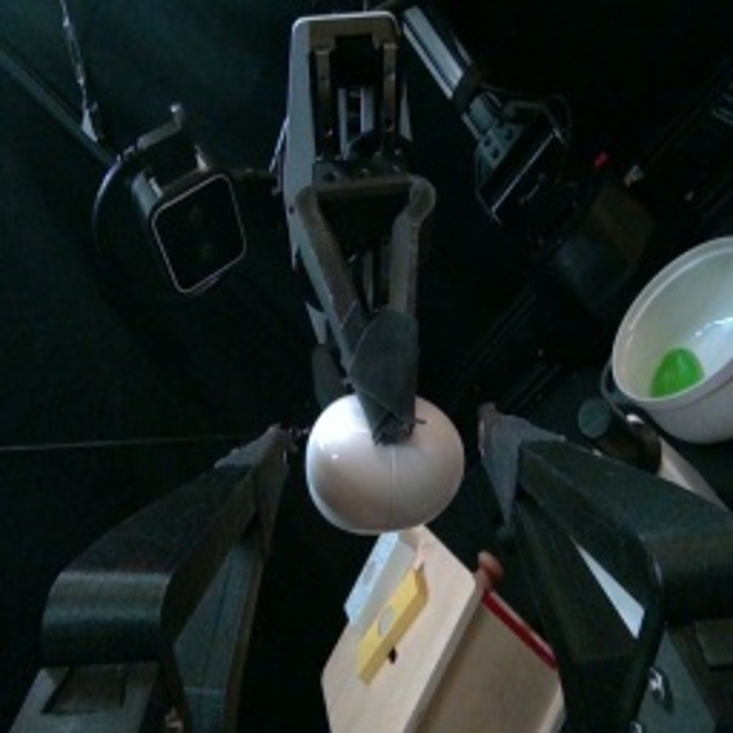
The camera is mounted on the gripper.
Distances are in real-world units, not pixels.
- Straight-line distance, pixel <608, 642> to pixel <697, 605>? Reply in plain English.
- A string stretched from pixel <608, 642> to pixel <697, 605> would measure 1.4 in.
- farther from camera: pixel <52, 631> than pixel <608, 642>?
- no
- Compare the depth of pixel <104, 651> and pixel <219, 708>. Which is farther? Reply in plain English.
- Looking at pixel <104, 651> and pixel <219, 708>, the one further back is pixel <219, 708>.
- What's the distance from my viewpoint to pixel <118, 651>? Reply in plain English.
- The picture puts pixel <118, 651> at a depth of 2.7 in.
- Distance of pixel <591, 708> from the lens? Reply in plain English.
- From the viewpoint of this photo, pixel <591, 708> is 3.8 in away.
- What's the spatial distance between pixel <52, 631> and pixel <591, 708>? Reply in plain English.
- Between pixel <52, 631> and pixel <591, 708>, the distance is 4.1 in.
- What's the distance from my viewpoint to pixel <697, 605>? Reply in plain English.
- Pixel <697, 605> sits 2.8 in from the camera.
